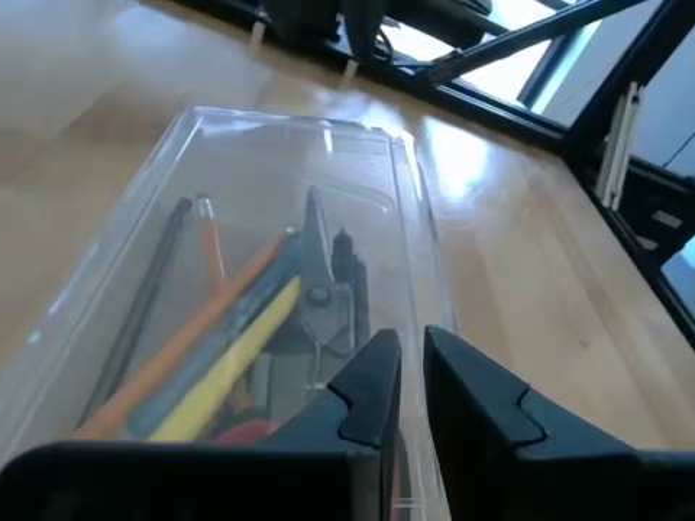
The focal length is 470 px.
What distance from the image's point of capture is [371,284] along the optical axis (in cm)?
24.5

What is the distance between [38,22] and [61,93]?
0.108 m

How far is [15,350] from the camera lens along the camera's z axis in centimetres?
16.3

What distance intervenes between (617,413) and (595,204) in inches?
12.68

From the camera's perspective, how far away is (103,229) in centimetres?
22.1

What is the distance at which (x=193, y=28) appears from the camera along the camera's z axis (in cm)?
45.8

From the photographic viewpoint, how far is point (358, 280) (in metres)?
0.242

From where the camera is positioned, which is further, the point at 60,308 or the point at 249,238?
the point at 249,238

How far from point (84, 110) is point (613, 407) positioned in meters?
0.360

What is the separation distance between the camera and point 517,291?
12.55 inches

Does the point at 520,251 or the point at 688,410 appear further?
the point at 520,251

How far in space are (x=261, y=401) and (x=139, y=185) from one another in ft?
0.470

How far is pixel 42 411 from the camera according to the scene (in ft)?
0.500

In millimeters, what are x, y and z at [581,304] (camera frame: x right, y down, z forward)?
(172, 33, 341)

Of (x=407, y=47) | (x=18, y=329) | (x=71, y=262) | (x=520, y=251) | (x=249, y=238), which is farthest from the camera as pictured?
(x=407, y=47)

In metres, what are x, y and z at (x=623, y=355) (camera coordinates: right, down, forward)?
(0.184, 0.063, 0.308)

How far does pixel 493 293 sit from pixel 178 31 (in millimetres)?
369

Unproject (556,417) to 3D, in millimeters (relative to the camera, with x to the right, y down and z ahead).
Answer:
(28, 21, 63)

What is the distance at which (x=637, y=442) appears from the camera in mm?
247

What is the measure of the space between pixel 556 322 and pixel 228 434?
23.3 centimetres

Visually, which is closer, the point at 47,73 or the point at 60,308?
the point at 60,308

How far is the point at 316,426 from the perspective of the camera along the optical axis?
2.42 inches

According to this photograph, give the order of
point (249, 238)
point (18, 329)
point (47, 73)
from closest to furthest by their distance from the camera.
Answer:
1. point (18, 329)
2. point (249, 238)
3. point (47, 73)
